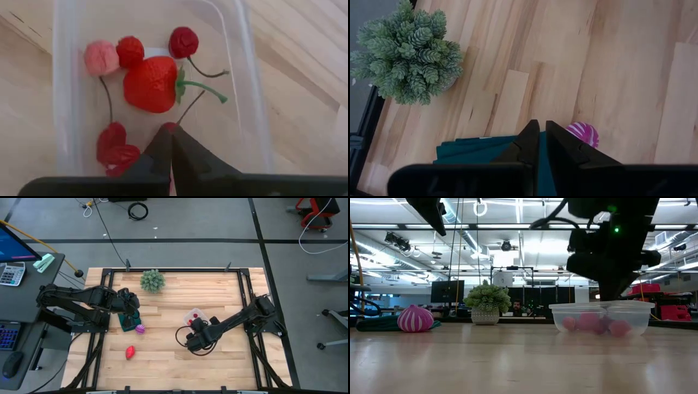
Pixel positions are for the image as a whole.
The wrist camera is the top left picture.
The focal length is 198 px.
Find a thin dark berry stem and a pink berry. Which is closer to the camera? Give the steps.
Thin dark berry stem: at (188, 108), depth ≈ 17.4 cm
Pink berry: at (101, 57), depth ≈ 13.7 cm
Depths: 13.7 < 17.4
Closer to the camera: pink berry
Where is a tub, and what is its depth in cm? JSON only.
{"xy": [66, 80], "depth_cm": 15.2}
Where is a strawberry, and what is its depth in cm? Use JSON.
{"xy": [151, 85], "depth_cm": 13.3}
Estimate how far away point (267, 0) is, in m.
0.22
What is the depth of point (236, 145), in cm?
18.1
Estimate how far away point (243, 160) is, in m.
0.18
